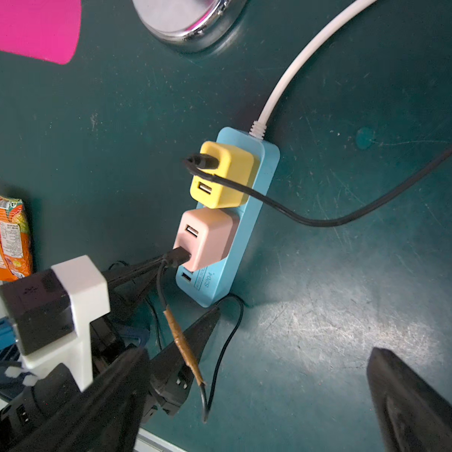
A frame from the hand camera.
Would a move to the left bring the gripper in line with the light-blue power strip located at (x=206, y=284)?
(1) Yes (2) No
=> 1
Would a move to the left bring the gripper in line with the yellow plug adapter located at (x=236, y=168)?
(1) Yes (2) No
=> 1
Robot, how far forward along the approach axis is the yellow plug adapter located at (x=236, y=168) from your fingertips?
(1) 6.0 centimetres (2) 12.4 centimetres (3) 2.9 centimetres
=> 2
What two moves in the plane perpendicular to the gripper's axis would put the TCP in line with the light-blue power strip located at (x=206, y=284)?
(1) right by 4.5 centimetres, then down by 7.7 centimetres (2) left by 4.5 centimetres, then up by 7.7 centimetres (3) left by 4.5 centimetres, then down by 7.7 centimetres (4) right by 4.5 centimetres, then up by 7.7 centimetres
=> 3
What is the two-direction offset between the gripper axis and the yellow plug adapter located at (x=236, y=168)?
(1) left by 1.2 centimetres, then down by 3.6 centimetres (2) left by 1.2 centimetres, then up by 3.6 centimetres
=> 2
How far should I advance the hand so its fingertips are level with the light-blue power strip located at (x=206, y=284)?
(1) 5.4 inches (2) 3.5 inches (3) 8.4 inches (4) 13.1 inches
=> 1
